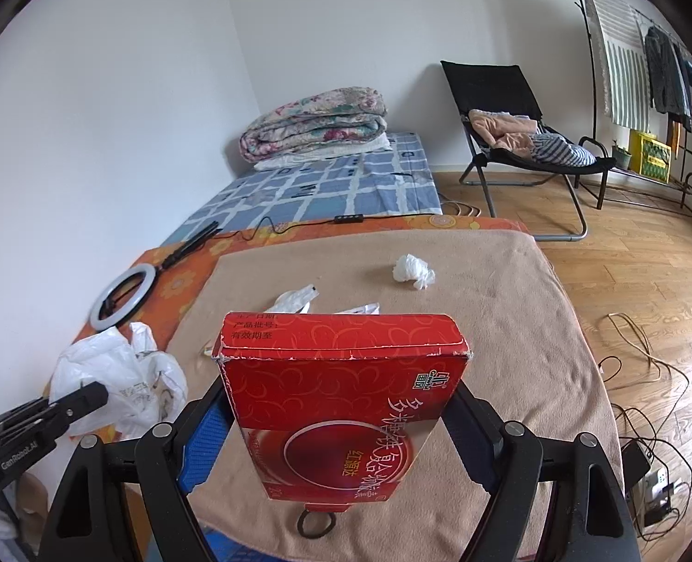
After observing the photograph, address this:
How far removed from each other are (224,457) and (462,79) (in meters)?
1.772

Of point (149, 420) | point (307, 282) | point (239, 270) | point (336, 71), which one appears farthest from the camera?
point (336, 71)

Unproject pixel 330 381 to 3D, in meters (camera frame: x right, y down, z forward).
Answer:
(-0.004, 0.028, 0.076)

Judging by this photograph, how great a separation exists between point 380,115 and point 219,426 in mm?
1317

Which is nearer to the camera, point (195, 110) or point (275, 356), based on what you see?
point (275, 356)

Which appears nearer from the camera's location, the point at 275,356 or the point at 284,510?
the point at 275,356

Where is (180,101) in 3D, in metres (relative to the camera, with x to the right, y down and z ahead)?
(-0.713, -0.803, 0.906)

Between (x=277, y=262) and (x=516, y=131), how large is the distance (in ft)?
3.844

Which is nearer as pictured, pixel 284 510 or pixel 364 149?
pixel 284 510

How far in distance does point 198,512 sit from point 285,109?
138.7cm

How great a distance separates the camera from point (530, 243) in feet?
1.536

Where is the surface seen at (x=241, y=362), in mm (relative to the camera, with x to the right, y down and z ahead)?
(-28, 22, 71)

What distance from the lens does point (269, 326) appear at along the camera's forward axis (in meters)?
0.080

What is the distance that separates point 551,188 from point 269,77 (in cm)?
186.2

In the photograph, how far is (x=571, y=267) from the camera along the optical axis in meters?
0.819

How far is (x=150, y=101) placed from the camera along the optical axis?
74.1 centimetres

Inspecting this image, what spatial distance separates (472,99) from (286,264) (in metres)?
1.350

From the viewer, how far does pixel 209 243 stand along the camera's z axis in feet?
2.343

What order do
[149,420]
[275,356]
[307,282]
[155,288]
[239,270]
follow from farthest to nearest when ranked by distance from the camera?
[155,288] > [239,270] > [307,282] > [149,420] > [275,356]

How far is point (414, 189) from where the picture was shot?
2.568ft

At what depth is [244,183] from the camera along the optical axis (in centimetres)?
123.4

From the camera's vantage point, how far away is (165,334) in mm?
453

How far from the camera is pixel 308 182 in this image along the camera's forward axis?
40.14 inches
